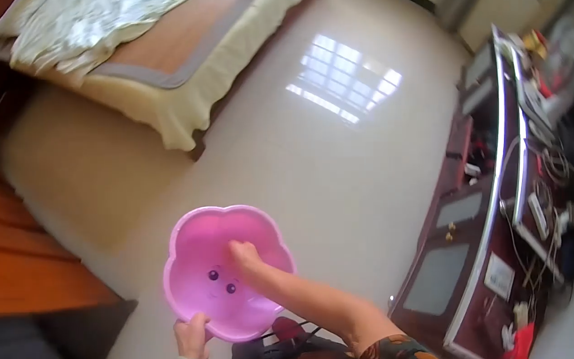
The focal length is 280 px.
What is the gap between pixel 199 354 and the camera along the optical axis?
14.66 inches

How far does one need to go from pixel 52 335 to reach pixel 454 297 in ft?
5.300

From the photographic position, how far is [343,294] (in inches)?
13.90

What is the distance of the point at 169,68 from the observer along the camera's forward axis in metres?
0.873

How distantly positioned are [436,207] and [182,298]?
1242 mm

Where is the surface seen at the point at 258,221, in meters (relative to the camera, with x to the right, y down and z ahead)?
(-0.059, 0.086, 0.575)

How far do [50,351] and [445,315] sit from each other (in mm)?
1591

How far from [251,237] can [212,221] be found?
0.089 meters

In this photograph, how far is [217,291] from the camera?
1.835 feet

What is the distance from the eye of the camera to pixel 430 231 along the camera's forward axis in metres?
1.169

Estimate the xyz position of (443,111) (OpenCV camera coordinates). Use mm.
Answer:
(1114, -500, 1706)

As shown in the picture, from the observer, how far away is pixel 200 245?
22.18 inches

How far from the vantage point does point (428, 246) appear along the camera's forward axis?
3.636 ft

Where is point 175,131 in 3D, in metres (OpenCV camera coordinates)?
(-0.430, -0.200, 1.027)

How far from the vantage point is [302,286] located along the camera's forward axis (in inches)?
15.82

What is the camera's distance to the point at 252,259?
1.626 feet
